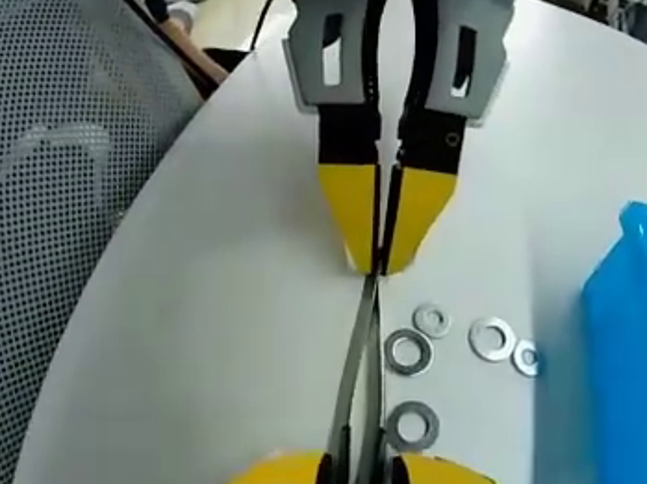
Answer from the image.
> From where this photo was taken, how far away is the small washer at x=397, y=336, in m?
I'd say 0.150m.
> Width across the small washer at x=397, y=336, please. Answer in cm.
1.9cm or so.
